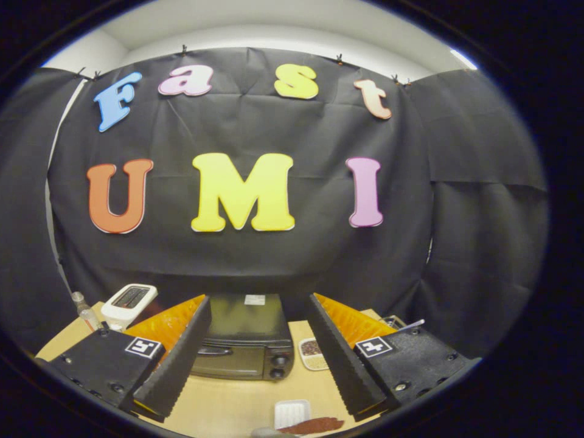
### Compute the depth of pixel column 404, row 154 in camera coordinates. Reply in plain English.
The depth of pixel column 404, row 154 is 73.9 cm.

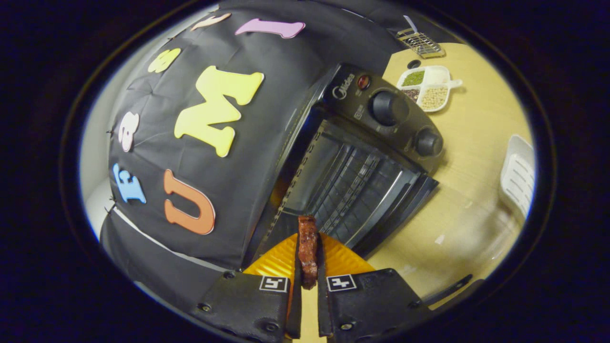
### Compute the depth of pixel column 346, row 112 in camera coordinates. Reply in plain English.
The depth of pixel column 346, row 112 is 11.2 cm.

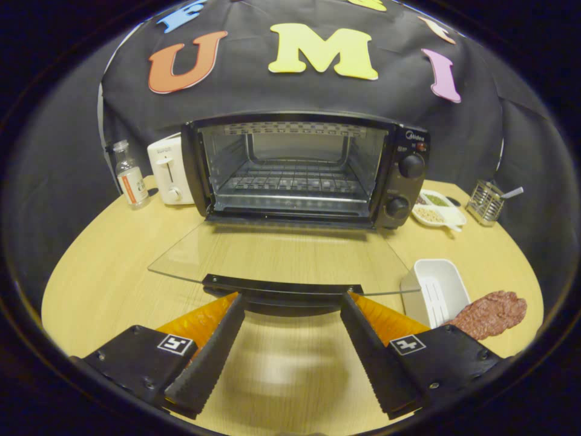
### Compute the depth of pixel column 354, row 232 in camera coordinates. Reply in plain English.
The depth of pixel column 354, row 232 is 32.0 cm.

